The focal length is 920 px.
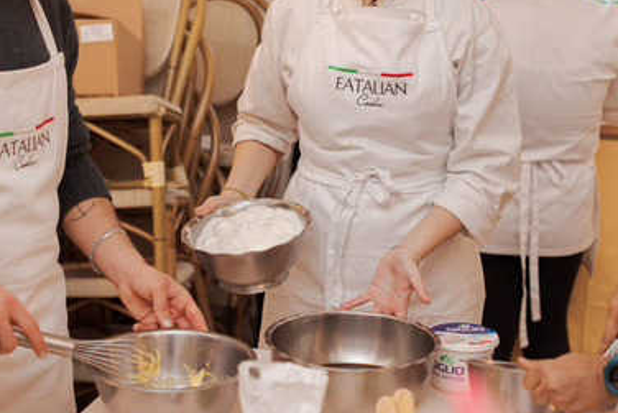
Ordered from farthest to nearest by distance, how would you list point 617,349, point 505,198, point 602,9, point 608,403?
point 602,9 > point 505,198 > point 617,349 > point 608,403

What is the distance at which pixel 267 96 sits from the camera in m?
2.03

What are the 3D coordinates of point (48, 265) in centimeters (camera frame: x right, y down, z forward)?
(-42, 10, 154)

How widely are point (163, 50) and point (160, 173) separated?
0.66 metres

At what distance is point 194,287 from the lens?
3.15 meters

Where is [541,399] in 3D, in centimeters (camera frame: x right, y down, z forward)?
(30, 25, 119)

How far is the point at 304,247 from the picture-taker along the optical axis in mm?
1942

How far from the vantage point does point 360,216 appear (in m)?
1.89

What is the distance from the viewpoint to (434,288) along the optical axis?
6.18 feet

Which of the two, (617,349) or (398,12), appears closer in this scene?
(617,349)

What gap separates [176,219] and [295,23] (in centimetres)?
118

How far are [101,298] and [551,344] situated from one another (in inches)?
54.4

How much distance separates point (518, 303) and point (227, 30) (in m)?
1.58

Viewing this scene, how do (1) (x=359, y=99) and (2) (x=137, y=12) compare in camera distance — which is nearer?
(1) (x=359, y=99)

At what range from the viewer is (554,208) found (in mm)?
2674

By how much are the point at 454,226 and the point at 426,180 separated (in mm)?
147

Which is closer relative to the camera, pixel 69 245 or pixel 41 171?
pixel 41 171

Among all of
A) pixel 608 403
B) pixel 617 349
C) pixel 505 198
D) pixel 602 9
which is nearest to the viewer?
pixel 608 403

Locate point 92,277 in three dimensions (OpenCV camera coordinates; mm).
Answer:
(-637, 207, 2785)

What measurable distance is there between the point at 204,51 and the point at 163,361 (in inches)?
82.1

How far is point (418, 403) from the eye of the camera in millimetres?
1309

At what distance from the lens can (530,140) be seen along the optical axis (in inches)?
106

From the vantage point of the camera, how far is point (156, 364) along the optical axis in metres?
1.31
